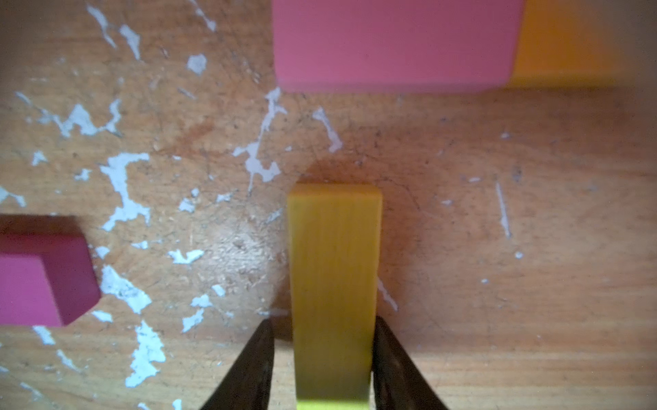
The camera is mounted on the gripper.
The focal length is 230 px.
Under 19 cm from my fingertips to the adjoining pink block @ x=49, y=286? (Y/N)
Y.
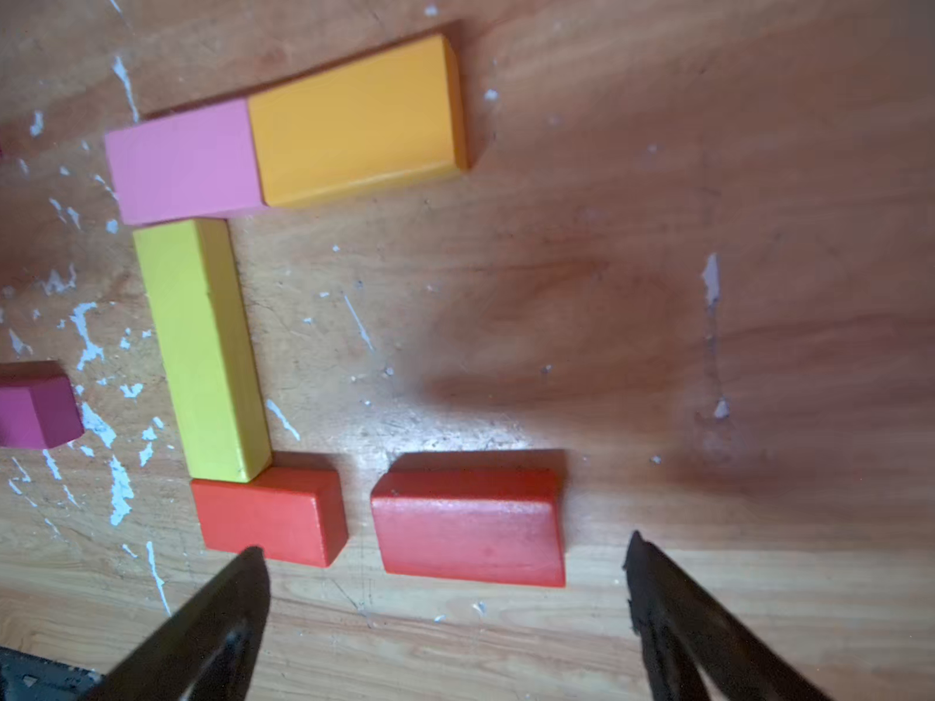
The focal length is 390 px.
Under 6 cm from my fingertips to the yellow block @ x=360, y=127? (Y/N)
N.
